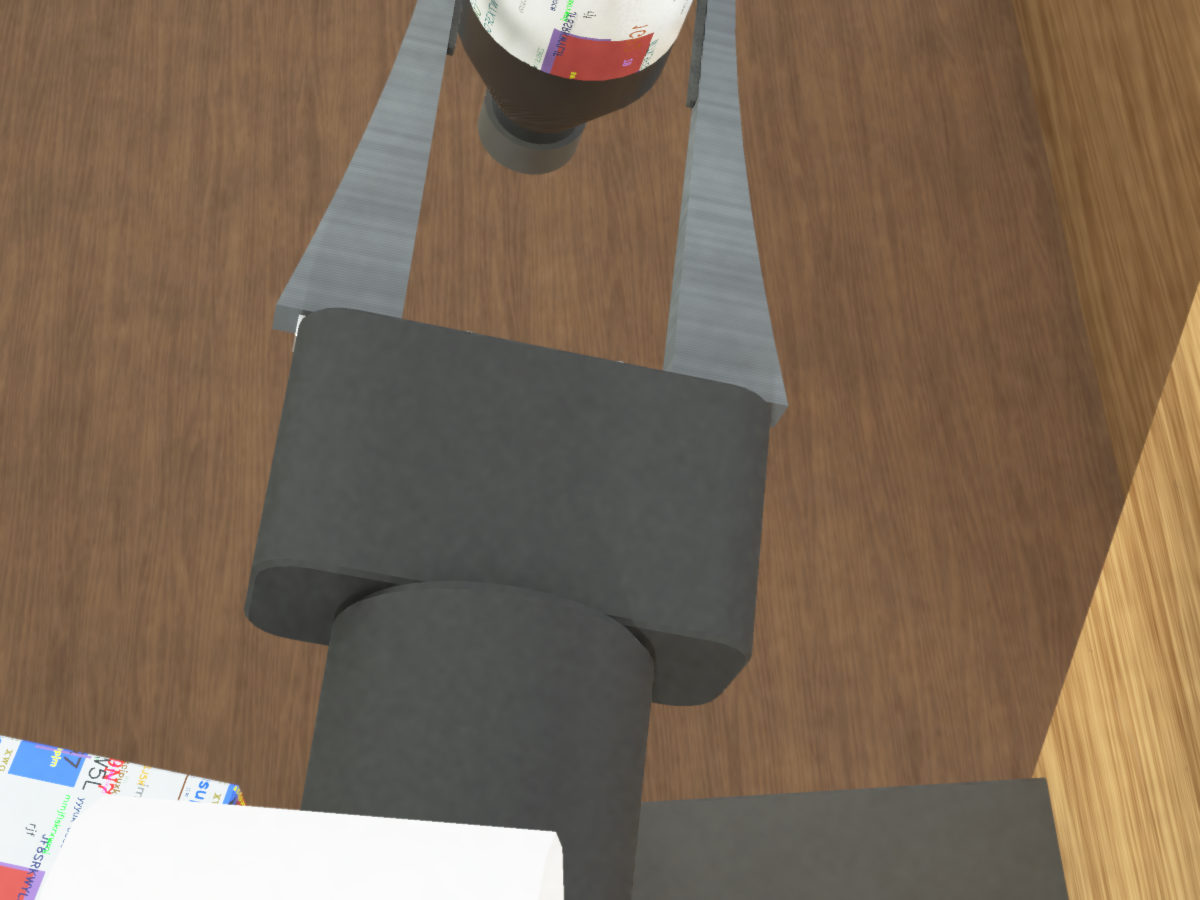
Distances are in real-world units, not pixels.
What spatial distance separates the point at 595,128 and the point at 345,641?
1485 millimetres

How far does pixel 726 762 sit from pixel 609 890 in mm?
1137

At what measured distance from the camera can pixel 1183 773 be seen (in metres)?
0.601

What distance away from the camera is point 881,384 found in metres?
1.721

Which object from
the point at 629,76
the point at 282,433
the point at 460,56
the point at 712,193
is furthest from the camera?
the point at 460,56

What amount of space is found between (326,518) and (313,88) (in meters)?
1.537

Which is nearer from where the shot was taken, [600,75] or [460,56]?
[600,75]

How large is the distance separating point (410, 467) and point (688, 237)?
0.101 m

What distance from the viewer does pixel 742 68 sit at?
75.50 inches

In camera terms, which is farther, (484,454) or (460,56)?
(460,56)

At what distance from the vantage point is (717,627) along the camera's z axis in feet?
1.455

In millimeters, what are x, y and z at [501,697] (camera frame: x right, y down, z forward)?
(-19, 48, 414)

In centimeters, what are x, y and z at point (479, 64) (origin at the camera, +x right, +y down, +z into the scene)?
(-3.2, -10.1, 55.5)

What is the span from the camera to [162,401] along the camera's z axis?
5.680ft

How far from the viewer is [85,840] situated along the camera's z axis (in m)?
0.263

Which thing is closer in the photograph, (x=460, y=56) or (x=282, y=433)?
(x=282, y=433)

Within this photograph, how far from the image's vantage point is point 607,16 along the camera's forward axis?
51.8cm

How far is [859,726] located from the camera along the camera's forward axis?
155.3 centimetres

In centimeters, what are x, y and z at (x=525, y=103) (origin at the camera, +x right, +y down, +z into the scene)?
(-2.0, -9.1, 55.5)

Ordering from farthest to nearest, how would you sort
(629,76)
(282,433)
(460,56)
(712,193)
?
(460,56), (629,76), (712,193), (282,433)

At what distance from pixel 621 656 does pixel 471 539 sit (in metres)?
0.040

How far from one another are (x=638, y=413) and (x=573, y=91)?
0.122 m

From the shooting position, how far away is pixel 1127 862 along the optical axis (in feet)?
2.207
